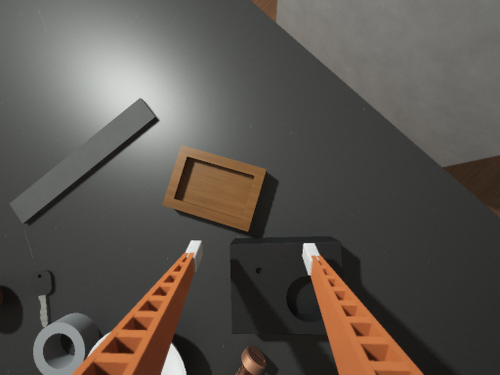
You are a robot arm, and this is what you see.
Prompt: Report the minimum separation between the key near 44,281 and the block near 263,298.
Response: Around 7.5 inches.

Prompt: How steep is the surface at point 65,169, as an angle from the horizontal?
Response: Around 0 degrees.

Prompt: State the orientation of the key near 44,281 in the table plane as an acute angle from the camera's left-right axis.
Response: Around 81 degrees.

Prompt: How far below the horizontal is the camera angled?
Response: Around 84 degrees.

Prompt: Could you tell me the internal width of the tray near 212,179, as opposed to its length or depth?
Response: Around 1.7 inches.

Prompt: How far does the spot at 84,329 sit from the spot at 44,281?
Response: Around 2.7 inches.

